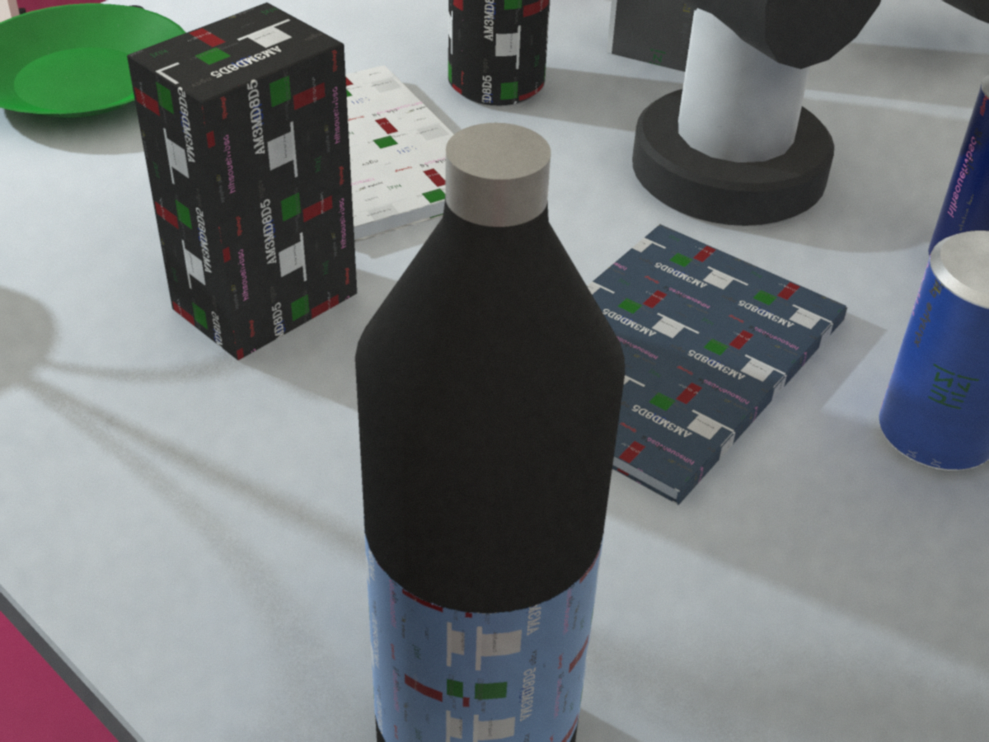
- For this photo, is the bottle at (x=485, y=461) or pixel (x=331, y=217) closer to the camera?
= bottle at (x=485, y=461)
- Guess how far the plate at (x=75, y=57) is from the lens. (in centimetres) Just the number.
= 101.3
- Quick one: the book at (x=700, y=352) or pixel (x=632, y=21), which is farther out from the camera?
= pixel (x=632, y=21)
